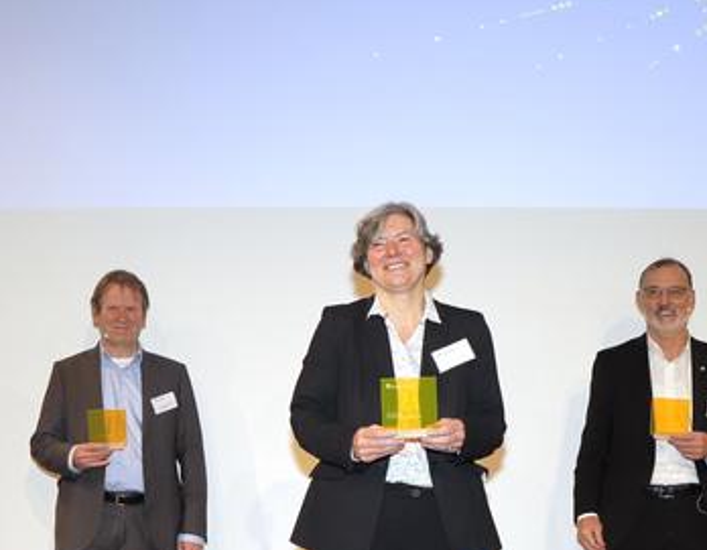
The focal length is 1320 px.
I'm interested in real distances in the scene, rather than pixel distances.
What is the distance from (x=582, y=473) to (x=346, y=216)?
1.30 m

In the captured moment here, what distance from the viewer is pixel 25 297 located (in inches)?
196

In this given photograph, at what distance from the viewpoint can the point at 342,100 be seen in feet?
16.2

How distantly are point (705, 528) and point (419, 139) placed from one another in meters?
1.74

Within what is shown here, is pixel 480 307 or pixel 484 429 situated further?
pixel 480 307

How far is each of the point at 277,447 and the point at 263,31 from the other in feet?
5.08

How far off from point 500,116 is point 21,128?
178 cm

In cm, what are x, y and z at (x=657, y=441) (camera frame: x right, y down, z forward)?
(99, 54, 429)

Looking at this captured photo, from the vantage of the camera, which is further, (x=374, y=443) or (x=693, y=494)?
(x=693, y=494)

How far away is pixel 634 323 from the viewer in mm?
4886

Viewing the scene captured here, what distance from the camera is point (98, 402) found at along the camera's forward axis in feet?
14.7

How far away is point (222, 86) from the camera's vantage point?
16.3 feet

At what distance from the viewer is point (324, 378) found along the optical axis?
3119mm

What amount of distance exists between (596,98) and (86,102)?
188 centimetres

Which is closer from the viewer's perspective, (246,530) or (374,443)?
(374,443)

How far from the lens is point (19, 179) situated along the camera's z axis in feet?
16.4

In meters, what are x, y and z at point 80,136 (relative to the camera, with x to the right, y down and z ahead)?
(-1.02, -0.51, 4.98)

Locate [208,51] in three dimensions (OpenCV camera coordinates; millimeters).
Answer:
(-539, -826, 4989)

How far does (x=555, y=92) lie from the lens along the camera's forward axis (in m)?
4.91

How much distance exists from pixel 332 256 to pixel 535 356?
2.74 ft

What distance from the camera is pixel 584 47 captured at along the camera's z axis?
16.2 ft
